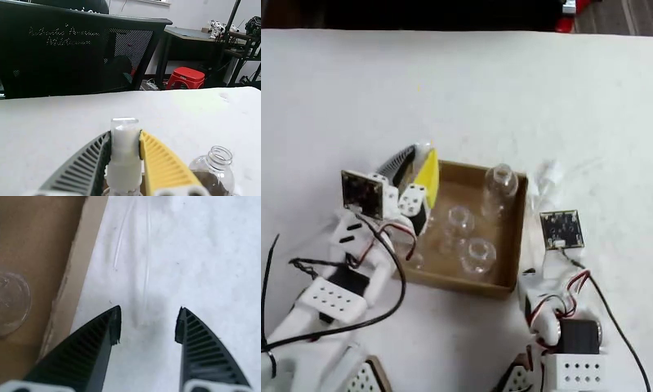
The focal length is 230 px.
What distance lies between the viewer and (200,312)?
0.141 m

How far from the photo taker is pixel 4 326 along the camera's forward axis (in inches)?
5.64

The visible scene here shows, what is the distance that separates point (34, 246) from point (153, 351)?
97mm

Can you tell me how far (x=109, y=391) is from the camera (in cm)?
14.1

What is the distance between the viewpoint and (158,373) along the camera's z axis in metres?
0.141

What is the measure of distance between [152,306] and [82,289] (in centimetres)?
4.4

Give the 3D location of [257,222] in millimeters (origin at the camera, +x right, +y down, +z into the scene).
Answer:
(79, -44, 143)

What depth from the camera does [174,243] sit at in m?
0.144

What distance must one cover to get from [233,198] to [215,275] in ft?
0.163

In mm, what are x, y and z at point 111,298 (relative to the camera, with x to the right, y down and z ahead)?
(-12, 2, 143)

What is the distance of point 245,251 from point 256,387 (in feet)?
0.268

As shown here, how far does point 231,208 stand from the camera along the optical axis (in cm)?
14.4

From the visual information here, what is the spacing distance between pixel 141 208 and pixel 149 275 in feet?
0.137

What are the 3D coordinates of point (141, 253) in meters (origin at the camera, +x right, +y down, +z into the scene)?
(0.006, -0.025, 0.144)

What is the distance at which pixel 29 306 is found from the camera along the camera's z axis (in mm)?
144

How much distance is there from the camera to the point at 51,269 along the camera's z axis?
0.145 metres

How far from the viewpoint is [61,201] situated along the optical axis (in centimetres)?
14.6

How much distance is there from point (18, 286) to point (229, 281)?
128 millimetres
